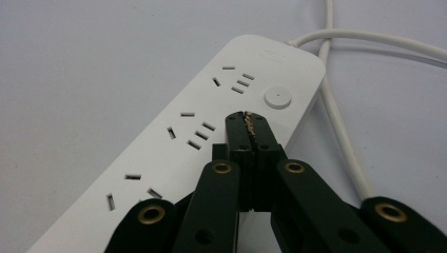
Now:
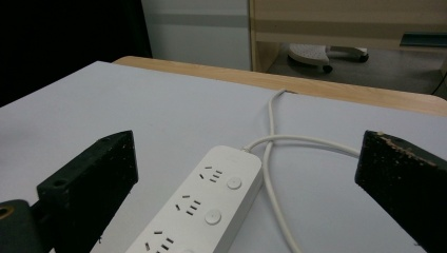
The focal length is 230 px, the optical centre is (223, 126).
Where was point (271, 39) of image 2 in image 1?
out of view
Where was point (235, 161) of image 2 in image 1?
[278, 61]
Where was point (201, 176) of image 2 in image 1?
[217, 82]
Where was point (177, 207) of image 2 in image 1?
[171, 132]
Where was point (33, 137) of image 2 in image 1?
out of view
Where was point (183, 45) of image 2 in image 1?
out of view
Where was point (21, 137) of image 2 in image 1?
out of view
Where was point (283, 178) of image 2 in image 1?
[348, 99]
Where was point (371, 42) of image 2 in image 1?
out of view
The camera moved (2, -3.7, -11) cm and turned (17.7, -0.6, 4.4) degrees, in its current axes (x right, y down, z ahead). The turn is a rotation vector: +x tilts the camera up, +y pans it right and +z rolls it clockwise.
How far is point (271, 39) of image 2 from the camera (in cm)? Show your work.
Same point in image 1: out of view, so can't triangulate
Depth by eye ≈ 147.9 cm
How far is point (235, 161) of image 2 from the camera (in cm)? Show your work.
Same point in image 1: (278, 61)
Lens distortion: small
With the camera's turn undone = (278, 61) rotated by (-17.7, 0.6, -4.4) degrees = (276, 130)
Disparity in x = 276 - 235 = 41 px
Pixels from centre = 276 - 223 = 53 px
Depth = (focal length · move right - pixels from centre · move ahead) / disparity = (230 · 2 - 53 · (-11)) / 41 = (460 - (-583)) / 41 = 1043 / 41 = 25.4 cm
